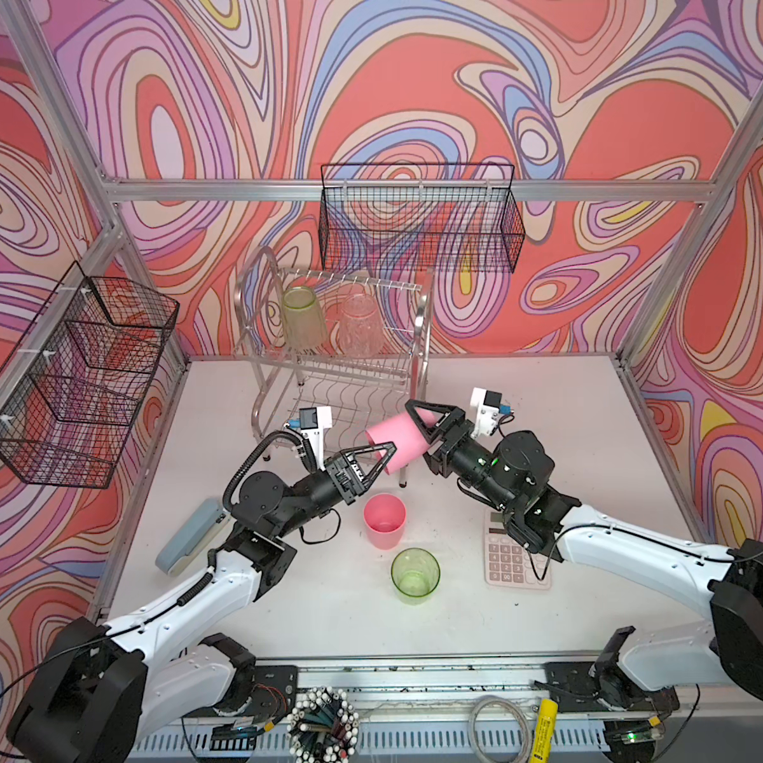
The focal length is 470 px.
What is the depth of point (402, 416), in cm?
71.2
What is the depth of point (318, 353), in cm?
127.5
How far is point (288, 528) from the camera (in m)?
0.642
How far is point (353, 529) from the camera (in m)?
0.920
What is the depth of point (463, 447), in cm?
67.6
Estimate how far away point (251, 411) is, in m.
0.942
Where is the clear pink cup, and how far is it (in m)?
(359, 319), 0.812 m
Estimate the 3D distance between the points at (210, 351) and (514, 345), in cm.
82.7
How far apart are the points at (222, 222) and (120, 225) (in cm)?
20.0
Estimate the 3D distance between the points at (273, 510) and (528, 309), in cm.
88.7
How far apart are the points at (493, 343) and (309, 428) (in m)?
0.748
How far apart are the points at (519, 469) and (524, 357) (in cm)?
75.1
